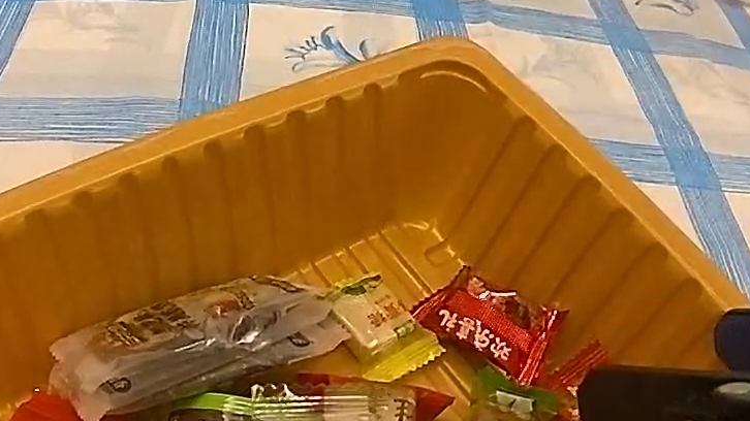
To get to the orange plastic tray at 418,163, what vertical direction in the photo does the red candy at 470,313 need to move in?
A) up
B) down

A)

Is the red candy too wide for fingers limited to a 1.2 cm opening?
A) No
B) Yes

B)

